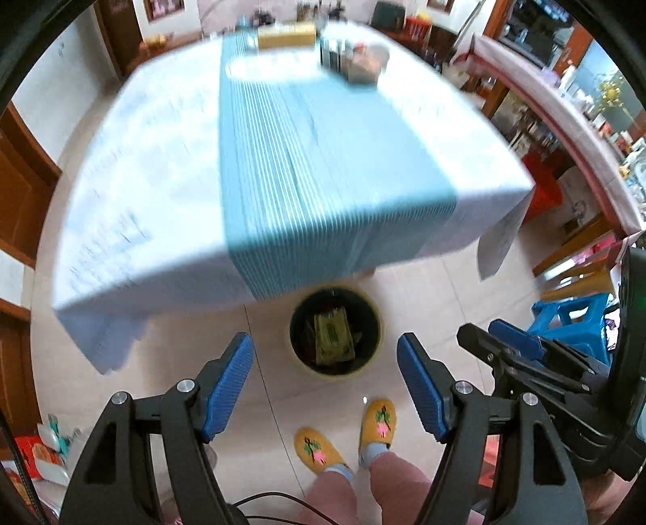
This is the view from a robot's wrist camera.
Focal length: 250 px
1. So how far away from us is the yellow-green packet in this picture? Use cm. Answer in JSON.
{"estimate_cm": 69.2}
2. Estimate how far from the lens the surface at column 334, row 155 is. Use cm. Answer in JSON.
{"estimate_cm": 24.1}
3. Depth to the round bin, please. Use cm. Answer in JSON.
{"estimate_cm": 55.0}
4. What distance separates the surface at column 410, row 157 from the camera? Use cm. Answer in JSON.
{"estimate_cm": 24.9}
